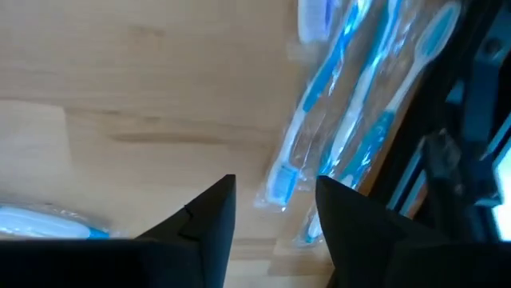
### Fingertips: closer than 200 mm to the blue toothbrush @ (283,176)?
yes

